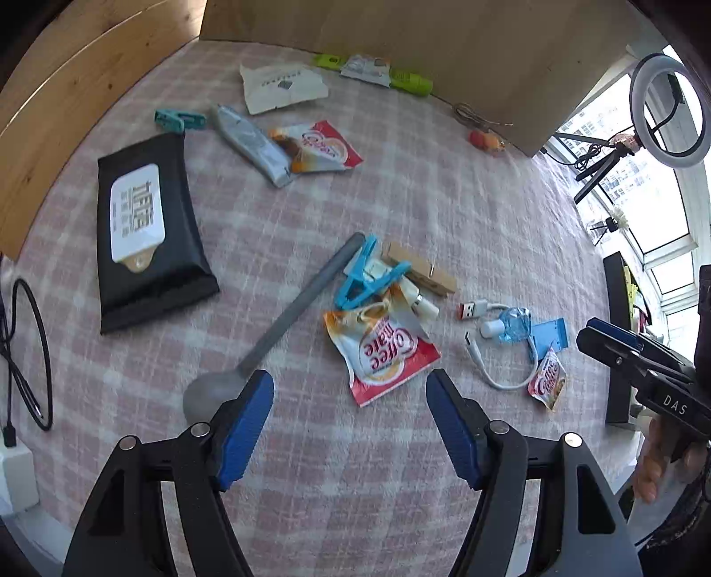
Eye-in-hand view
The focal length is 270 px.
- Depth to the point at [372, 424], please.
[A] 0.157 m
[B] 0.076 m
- [A]
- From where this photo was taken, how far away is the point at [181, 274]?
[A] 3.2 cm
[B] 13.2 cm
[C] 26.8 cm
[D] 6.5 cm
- [B]
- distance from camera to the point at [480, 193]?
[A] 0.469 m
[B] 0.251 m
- [B]
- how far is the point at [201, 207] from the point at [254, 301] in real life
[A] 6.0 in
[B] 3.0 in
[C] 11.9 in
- [B]
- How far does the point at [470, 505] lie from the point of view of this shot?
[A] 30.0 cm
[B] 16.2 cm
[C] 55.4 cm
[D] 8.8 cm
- [B]
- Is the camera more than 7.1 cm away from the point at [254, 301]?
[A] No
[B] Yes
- [B]
